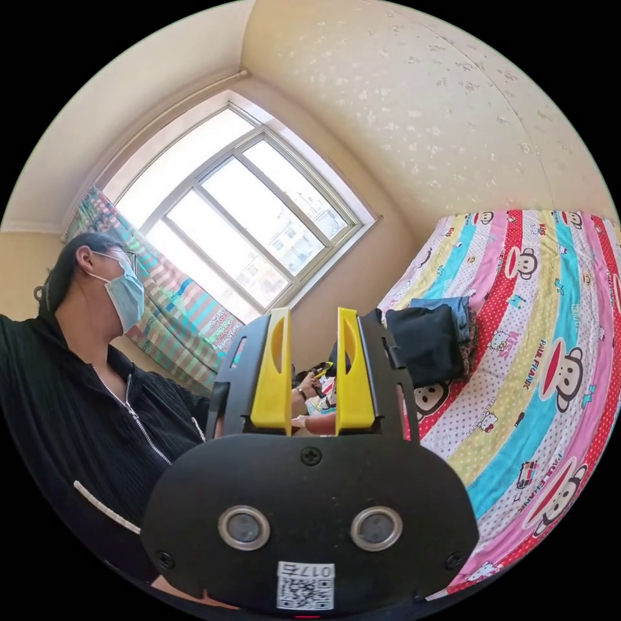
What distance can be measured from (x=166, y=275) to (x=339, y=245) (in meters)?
1.221

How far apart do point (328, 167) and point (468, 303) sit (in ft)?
4.231

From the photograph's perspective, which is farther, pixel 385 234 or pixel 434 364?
pixel 385 234

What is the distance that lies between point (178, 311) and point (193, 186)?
36.28 inches

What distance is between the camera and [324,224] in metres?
1.375

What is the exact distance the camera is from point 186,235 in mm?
1047

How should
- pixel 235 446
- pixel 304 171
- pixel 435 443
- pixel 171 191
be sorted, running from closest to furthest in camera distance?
pixel 235 446
pixel 435 443
pixel 171 191
pixel 304 171

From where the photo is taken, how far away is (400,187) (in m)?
1.071

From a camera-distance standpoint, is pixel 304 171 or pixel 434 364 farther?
pixel 304 171

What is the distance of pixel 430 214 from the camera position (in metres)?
1.056

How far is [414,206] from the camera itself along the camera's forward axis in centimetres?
111.4

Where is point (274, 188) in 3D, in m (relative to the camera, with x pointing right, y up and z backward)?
(-0.263, 0.972, -1.169)

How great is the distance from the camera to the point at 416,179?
3.002 ft

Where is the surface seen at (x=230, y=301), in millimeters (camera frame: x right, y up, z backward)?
(-583, 106, -1268)

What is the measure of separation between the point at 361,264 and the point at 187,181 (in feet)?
4.799

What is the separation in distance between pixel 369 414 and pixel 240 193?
152.5 centimetres

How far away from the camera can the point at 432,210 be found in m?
1.016

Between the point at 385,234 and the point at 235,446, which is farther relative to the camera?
the point at 385,234

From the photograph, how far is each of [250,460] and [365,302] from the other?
1.381 meters

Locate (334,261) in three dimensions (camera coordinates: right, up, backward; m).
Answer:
(0.182, 0.383, -1.237)

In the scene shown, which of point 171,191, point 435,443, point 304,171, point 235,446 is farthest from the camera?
point 304,171

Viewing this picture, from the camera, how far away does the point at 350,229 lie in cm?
139.0

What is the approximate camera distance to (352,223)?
4.620 feet
